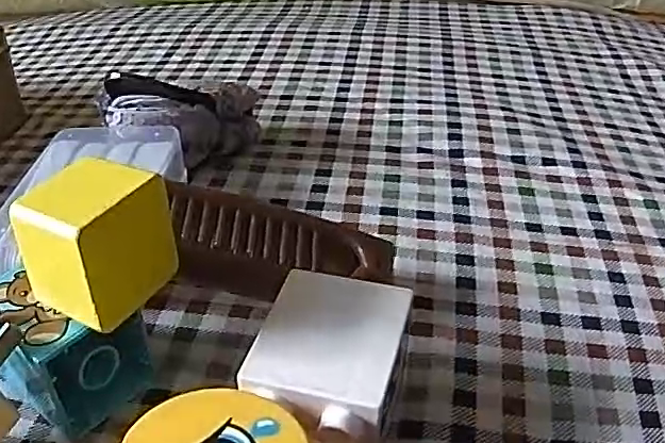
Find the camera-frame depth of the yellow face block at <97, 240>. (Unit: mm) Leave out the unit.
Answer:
137
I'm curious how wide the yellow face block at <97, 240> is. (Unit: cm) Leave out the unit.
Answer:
3.9
